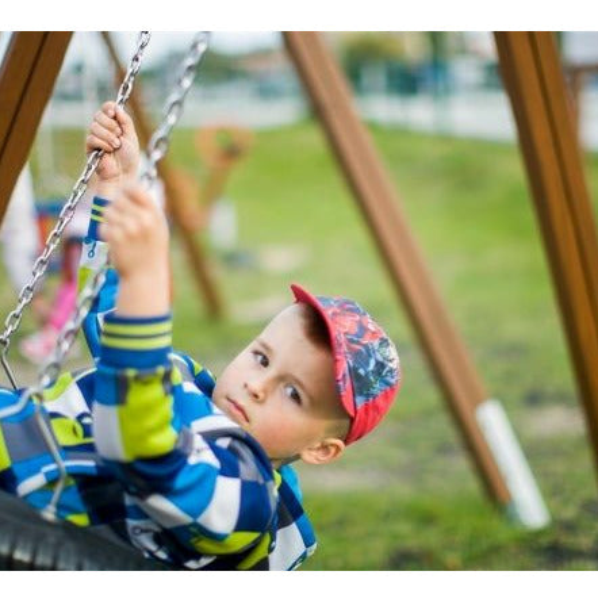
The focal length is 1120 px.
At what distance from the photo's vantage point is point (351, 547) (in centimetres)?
324

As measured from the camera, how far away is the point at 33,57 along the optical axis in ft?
6.92

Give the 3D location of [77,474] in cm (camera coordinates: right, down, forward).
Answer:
(-28, 22, 142)

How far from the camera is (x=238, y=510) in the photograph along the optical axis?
1.35m

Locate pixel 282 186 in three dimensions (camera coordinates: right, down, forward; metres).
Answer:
(-0.19, -1.26, 12.55)

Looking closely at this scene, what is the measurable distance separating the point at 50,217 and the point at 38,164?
195 cm

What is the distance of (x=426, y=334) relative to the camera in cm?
323

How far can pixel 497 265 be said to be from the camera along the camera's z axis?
797 centimetres

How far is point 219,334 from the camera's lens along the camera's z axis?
5953 millimetres

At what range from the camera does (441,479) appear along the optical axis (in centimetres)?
395

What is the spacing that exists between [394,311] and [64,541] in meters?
5.61

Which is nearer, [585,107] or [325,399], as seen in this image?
[325,399]

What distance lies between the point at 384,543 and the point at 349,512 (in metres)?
0.30

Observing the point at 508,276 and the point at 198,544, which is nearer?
the point at 198,544

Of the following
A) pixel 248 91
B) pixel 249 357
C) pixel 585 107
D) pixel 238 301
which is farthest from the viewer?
pixel 248 91

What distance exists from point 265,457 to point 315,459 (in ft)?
0.53

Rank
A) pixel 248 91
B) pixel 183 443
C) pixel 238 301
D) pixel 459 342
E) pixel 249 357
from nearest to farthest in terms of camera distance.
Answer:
1. pixel 183 443
2. pixel 249 357
3. pixel 459 342
4. pixel 238 301
5. pixel 248 91

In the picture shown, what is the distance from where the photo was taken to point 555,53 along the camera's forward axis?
7.29ft

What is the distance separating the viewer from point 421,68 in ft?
57.3

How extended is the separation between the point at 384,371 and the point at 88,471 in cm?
40

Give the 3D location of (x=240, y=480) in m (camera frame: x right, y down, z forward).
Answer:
(-0.07, 0.22, 1.36)

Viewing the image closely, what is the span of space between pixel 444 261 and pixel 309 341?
690cm

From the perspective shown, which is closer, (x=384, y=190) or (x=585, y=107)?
(x=384, y=190)
